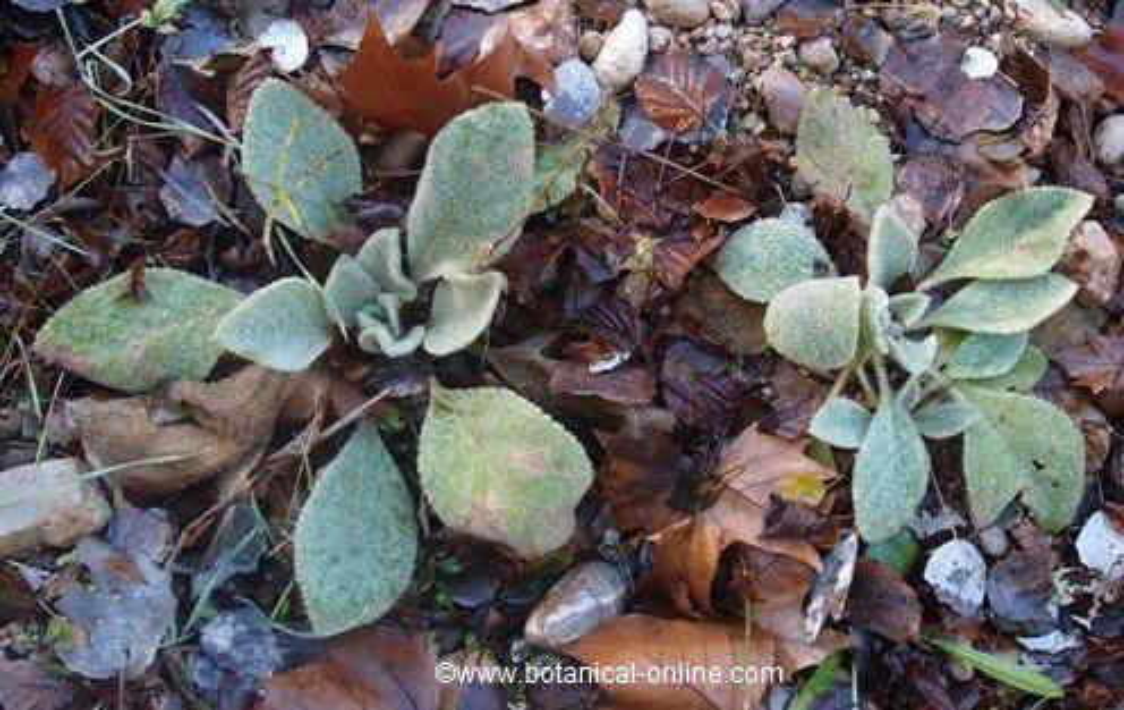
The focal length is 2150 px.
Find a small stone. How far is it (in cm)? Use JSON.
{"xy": [576, 604], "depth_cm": 90.4}
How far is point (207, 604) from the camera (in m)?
0.914
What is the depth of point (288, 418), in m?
0.936
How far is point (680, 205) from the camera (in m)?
0.941
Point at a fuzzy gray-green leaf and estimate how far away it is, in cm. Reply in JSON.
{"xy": [356, 538], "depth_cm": 89.9}
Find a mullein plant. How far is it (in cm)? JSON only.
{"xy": [921, 339], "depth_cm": 95.3}
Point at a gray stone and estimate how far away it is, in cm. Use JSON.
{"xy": [624, 53], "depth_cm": 94.7}
